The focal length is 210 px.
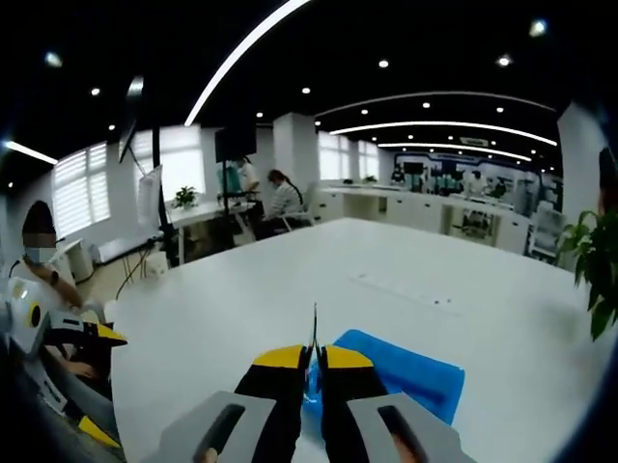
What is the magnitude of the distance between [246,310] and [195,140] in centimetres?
477.0

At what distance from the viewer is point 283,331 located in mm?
328

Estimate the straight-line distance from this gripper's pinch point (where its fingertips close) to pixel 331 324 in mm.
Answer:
230

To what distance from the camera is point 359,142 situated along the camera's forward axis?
17.852 feet

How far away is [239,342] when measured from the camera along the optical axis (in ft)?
0.98

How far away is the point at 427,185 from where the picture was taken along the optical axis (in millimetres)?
4700

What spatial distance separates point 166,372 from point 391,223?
2874 millimetres

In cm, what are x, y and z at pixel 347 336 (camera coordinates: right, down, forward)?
(4.6, 11.6, 24.5)

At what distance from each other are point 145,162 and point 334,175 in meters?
4.82

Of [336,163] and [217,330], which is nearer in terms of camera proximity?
[217,330]

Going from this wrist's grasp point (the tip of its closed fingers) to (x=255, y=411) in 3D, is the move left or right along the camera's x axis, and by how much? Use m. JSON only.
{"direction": "left", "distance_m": 0.021}

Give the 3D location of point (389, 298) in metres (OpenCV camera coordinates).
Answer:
(0.165, 0.110, 0.400)

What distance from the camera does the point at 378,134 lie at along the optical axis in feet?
17.26

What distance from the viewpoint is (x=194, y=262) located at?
630 mm

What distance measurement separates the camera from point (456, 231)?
3.47 metres

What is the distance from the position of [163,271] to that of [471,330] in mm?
776

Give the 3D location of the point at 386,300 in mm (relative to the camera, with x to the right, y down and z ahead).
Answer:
(156, 112, 395)

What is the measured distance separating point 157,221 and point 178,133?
4.33 meters

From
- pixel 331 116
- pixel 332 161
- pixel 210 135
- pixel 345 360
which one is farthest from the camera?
pixel 332 161

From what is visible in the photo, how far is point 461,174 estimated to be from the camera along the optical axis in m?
3.94

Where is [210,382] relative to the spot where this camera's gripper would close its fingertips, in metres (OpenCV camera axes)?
(-0.145, 0.129, 0.089)

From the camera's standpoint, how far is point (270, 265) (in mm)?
587

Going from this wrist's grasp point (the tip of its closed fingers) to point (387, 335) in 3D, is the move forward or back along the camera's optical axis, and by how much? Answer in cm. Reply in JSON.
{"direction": "forward", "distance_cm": 17.5}

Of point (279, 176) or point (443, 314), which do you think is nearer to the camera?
point (443, 314)

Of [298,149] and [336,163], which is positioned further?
[336,163]

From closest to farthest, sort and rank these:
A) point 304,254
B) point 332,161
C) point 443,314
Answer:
point 443,314 < point 304,254 < point 332,161

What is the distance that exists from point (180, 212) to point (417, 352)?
2.80 m
